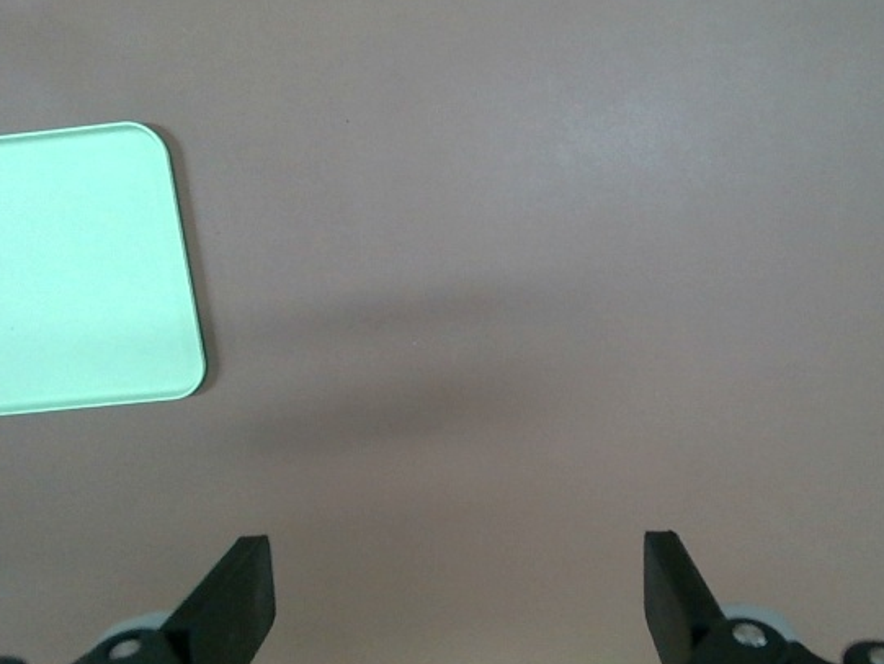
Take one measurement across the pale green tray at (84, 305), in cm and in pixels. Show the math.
Physical span ≈ 26.9 cm
Edge pixels: (65, 129), (91, 406)
Span in pixels = √((91 - 65)² + (406 - 129)²) = 278 px
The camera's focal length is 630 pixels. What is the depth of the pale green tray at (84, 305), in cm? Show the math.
Depth = focal length × physical span / span in pixels = 630 × 26.9 / 278 = 61.0 cm
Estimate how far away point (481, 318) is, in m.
0.61
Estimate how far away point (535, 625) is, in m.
0.66
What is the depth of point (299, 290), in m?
0.61
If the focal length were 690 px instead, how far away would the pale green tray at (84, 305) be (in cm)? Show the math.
Depth = focal length × physical span / span in pixels = 690 × 26.9 / 278 = 66.8 cm
